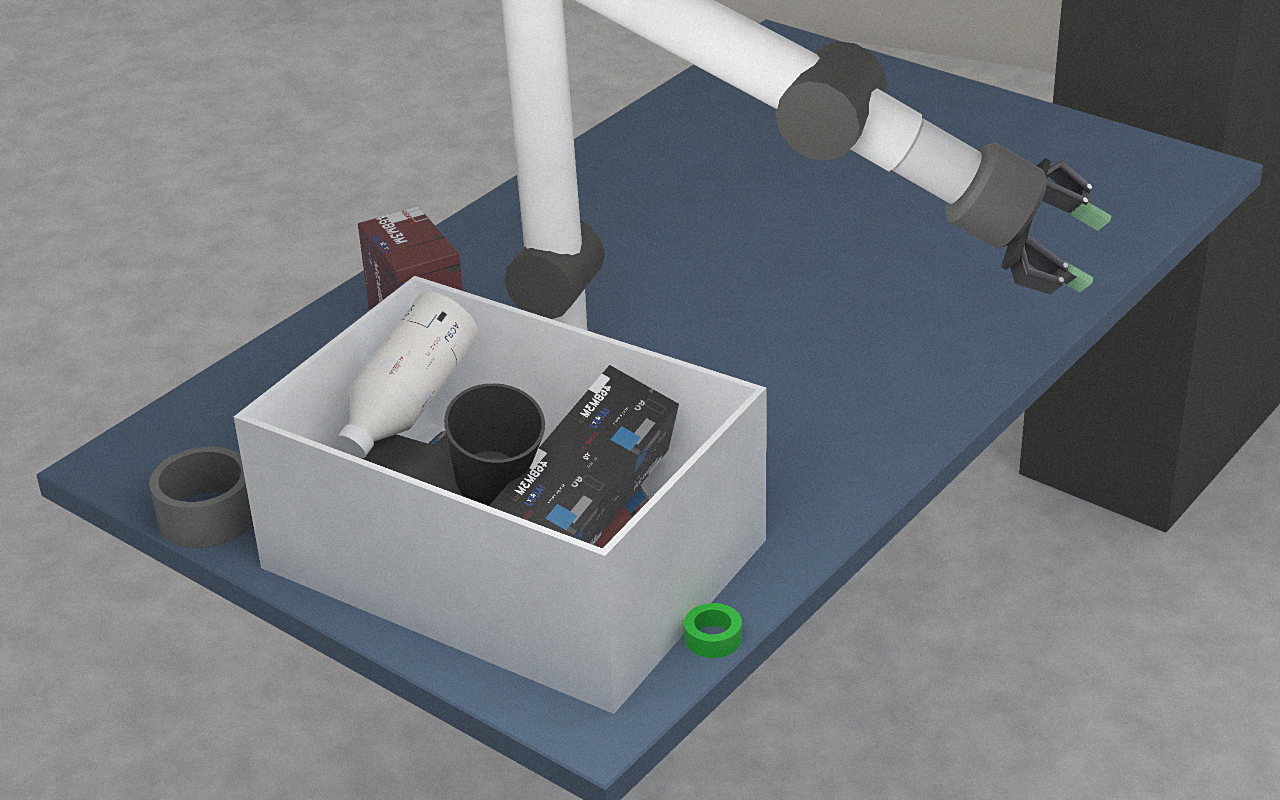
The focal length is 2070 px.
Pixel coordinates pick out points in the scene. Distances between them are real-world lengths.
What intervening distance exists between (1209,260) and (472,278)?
1134 millimetres

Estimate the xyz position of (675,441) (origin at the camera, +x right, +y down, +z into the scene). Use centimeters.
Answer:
(3.2, 3.8, 188.2)

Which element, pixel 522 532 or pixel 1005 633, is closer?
pixel 522 532

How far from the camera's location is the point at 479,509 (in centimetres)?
167.2

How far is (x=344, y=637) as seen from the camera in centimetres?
180.5

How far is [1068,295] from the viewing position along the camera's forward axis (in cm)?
221.0

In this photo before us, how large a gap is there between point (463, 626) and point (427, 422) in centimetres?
33.3

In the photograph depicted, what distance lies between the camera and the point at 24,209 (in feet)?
13.317

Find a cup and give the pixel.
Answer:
[492, 435]

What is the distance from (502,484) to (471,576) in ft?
0.265

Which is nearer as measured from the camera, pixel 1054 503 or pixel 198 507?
pixel 198 507

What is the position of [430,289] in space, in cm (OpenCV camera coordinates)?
(-19.7, -10.4, 195.3)

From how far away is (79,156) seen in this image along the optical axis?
4.229m

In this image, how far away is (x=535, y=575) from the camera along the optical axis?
1678 mm

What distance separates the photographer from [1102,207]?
235.6 cm

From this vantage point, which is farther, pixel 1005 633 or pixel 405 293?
pixel 1005 633

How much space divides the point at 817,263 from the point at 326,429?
0.638 m

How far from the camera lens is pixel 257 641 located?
3.007 m
